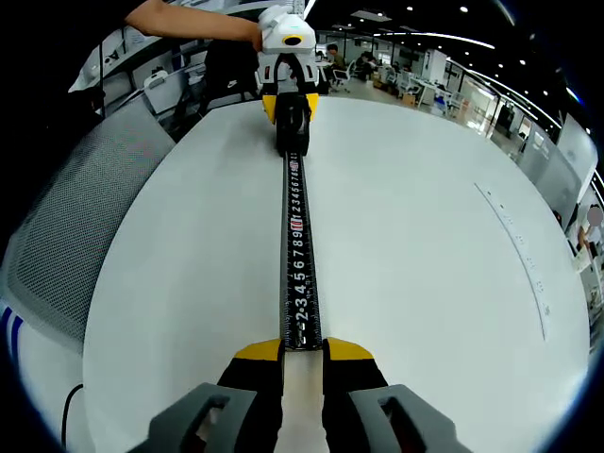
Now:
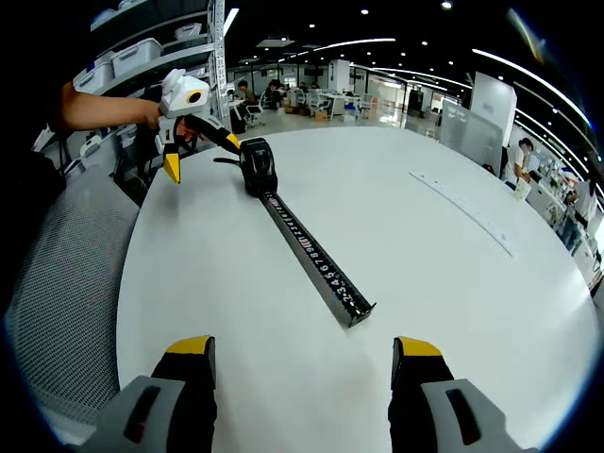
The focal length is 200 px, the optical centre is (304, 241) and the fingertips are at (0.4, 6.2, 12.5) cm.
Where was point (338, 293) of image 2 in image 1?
[295, 303]
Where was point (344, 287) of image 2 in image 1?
[307, 300]
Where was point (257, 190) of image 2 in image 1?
[282, 148]
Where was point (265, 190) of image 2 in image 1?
[291, 150]
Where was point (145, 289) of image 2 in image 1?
[141, 225]
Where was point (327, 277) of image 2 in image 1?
[294, 278]
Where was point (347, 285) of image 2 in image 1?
[312, 300]
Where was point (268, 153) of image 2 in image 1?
[302, 110]
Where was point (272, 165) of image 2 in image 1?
[305, 125]
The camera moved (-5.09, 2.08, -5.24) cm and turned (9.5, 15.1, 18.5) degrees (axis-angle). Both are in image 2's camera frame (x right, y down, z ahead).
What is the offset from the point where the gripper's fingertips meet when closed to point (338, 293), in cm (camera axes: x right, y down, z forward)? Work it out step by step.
In image 1: (295, 303)
Lens distortion: small
Corrected for the turn = (295, 303) rotated by (-9.5, -15.1, -18.5) degrees = (267, 353)
Parallax in x = 267 - 338 = -71 px
Pixels from centre = 267 - 304 = -37 px
Depth = (focal length · move right - pixels from centre · move ahead) / parallax = (200 · (-5.09) - (-37) · (-5.24)) / (-71) = (-1018 - 193.88) / (-71) = -1211.88 / (-71) = 17.1 cm
Right of the camera = (x - centre x) · depth / focal length = (338 - 304) · 17.1 / 200 = 2.9 cm
Down from the camera = (y - centre y) · depth / focal length = (293 - 241) · 17.1 / 200 = 4.4 cm
From the fingertips = (right, down, depth) - fingertips = (2.9, 4.4, 17.1) - (0.4, 6.2, 12.5) = (2.5, -1.8, 4.6) cm
Would the fingertips close on that exact spot? no
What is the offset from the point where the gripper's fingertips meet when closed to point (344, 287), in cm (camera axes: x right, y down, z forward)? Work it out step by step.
In image 1: (307, 300)
Lens distortion: small
Corrected for the turn = (307, 300) rotated by (-9.5, -15.1, -18.5) degrees = (279, 344)
Parallax in x = 279 - 344 = -65 px
Pixels from centre = 279 - 304 = -25 px
Depth = (focal length · move right - pixels from centre · move ahead) / parallax = (200 · (-5.09) - (-25) · (-5.24)) / (-65) = (-1018 - 131) / (-65) = -1149 / (-65) = 17.7 cm
Right of the camera ≈ 3.7 cm
Down from the camera ≈ 4.2 cm
From the fingertips = (right, down, depth) - fingertips = (3.7, 4.2, 17.7) - (0.4, 6.2, 12.5) = (3.3, -2.0, 5.2) cm
Would the fingertips close on that exact spot? no
